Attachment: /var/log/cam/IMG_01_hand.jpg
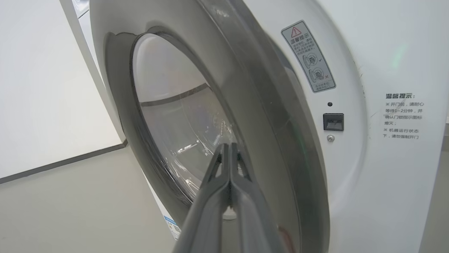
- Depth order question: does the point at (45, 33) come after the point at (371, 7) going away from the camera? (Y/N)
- Y
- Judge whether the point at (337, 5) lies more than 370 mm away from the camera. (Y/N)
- N
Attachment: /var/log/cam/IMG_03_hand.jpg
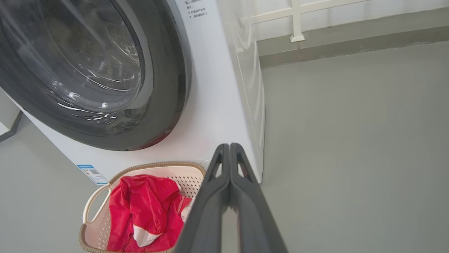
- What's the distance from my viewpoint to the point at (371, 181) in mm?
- 555 mm
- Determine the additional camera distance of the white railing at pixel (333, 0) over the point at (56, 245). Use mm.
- 516 mm
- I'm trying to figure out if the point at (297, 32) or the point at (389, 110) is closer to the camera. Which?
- the point at (389, 110)
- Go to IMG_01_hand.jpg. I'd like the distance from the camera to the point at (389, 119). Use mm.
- 217 mm
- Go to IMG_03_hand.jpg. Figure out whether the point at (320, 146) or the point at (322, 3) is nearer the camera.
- the point at (320, 146)
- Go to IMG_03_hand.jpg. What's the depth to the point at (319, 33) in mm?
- 1258 mm
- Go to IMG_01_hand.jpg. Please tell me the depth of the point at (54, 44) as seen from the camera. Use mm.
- 1366 mm
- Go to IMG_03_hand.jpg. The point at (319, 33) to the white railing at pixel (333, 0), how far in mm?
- 179 mm
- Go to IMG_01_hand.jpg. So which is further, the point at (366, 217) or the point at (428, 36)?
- the point at (366, 217)
